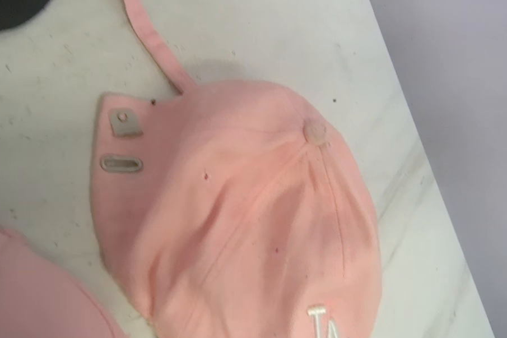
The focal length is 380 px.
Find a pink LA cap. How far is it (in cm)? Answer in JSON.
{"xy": [233, 205], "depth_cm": 21.6}
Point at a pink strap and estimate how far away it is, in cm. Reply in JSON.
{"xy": [152, 40], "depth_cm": 28.3}
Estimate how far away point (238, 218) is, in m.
0.215
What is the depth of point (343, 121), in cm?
39.5
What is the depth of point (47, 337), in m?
0.135
